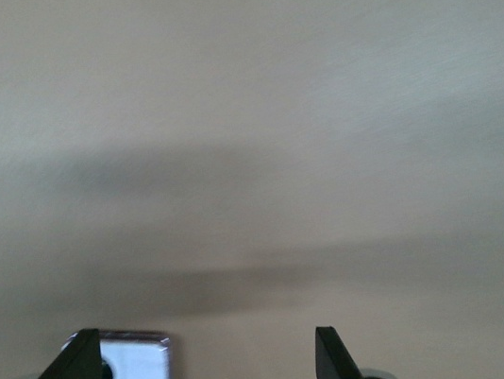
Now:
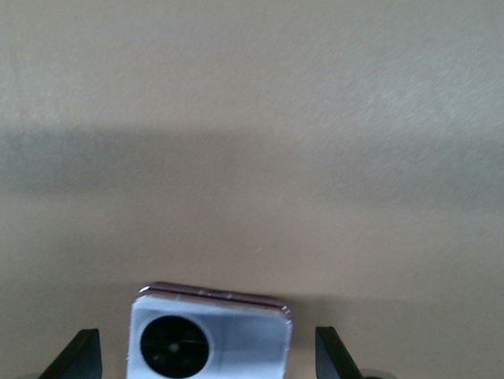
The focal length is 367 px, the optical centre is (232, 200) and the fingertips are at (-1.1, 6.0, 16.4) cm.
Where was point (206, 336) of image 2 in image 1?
[112, 363]
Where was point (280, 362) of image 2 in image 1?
[162, 376]
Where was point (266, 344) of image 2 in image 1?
[151, 365]
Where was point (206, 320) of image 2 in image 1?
[110, 353]
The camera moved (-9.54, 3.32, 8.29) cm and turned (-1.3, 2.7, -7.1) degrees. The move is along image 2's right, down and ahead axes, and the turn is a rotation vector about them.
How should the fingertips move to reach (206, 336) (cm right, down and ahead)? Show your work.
Match in image 1: (112, 363)
Lens distortion: small
Corrected for the turn = (112, 363) rotated by (1.3, -2.7, 7.1) degrees = (75, 339)
Shift in x = 75 - 206 = -131 px
Pixels from centre = 75 - 232 = -157 px
Depth = (focal length · move right - pixels from centre · move ahead) / shift = (367 · (-9.54) - (-157) · 8.29) / (-131) = (-3501.18 - (-1301.53)) / (-131) = -2199.65 / (-131) = 16.8 cm
Right of the camera = (x - centre x) · depth / focal length = (206 - 232) · 16.8 / 367 = -1.2 cm
Down from the camera = (y - centre y) · depth / focal length = (336 - 200) · 16.8 / 367 = 6.2 cm
Offset = (right, down, depth) - fingertips = (-1.2, 6.2, 16.8) - (-1.1, 6.0, 16.4) = (-0.1, 0.2, 0.4) cm
Would the fingertips close on that exact spot? yes
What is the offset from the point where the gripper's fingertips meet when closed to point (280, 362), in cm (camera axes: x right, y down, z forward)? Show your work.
Match in image 1: (162, 376)
Lens distortion: small
Corrected for the turn = (162, 376) rotated by (1.3, -2.7, 7.1) degrees = (124, 357)
Shift in x = 124 - 280 = -156 px
Pixels from centre = 124 - 232 = -108 px
Depth = (focal length · move right - pixels from centre · move ahead) / shift = (367 · (-9.54) - (-108) · 8.29) / (-156) = (-3501.18 - (-895.32)) / (-156) = -2605.86 / (-156) = 16.7 cm
Right of the camera = (x - centre x) · depth / focal length = (280 - 232) · 16.7 / 367 = 2.2 cm
Down from the camera = (y - centre y) · depth / focal length = (362 - 200) · 16.7 / 367 = 7.4 cm
Offset = (right, down, depth) - fingertips = (2.2, 7.4, 16.7) - (-1.1, 6.0, 16.4) = (3.3, 1.4, 0.3) cm
Would the fingertips close on that exact spot? maybe
